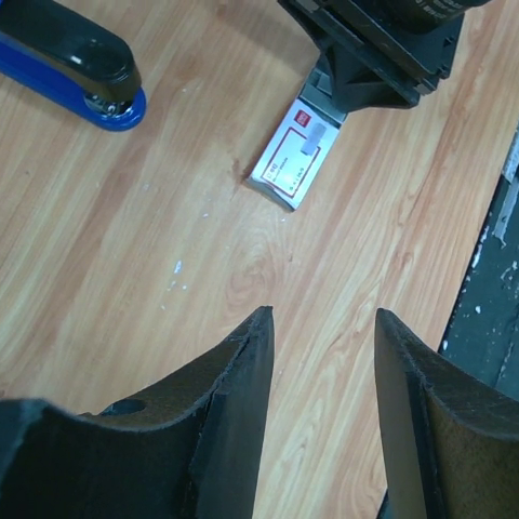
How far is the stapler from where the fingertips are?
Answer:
~200 millimeters.
